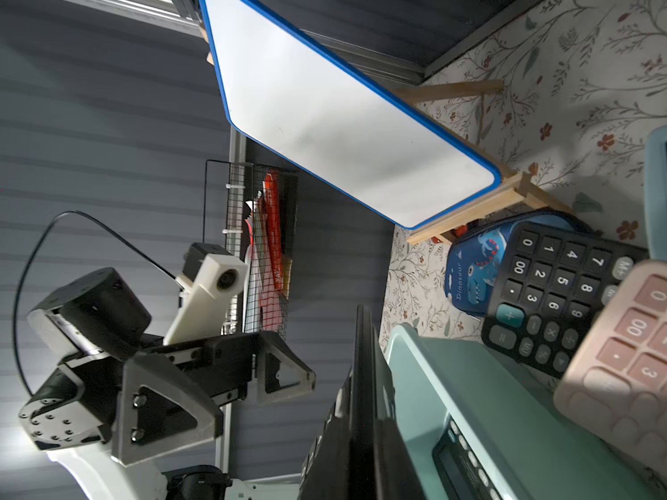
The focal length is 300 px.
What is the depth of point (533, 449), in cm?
22.1
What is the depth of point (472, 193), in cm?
31.1
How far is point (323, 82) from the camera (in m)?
0.268
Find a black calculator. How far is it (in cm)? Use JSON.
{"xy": [562, 272], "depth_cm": 25.1}
